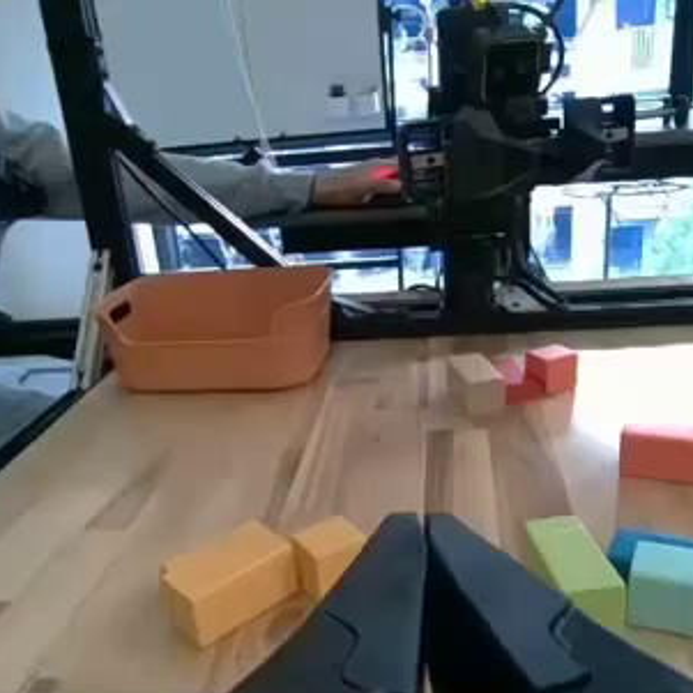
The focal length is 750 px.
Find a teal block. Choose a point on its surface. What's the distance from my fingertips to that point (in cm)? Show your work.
Where the fingertips would meet: at (429, 544), depth ≈ 10.9 cm
Teal block: at (668, 572), depth ≈ 33.2 cm
Ahead = object depth - fingertip depth = 33.2 - 10.9 = 22.3 cm
Right of the fingertips ≈ 12.8 cm
Down from the fingertips ≈ 5.1 cm
Distance = √(ahead² + right² + down²) = √(22.3² + 12.8² + 5.1²) = 26.2 cm
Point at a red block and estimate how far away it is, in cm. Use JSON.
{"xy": [668, 452], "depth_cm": 45.3}
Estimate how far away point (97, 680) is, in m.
0.339
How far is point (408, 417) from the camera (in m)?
0.575
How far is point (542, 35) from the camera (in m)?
0.535
